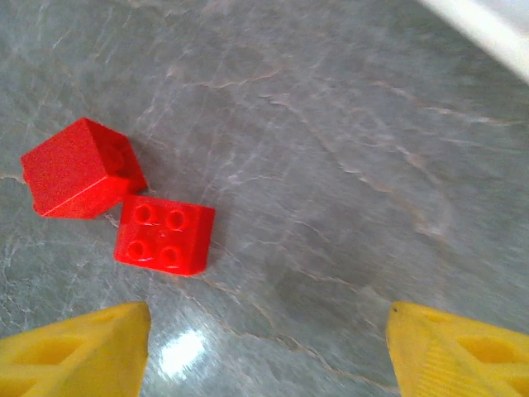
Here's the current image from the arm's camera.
left or right of the gripper, the tipped brick seen at x=78, y=169?
left
Along the gripper's forward direction, how far do the fingertips have left to the studs-up brick seen at x=165, y=236? Report lengths in inches. Just the number.
2.1
Camera view: the studs-up brick seen at x=165, y=236 left or right of the gripper?
left
How far past the fingertips, in the pointing direction, is the tipped brick seen at x=78, y=169? Report lengths in inches. Just the number.
2.5
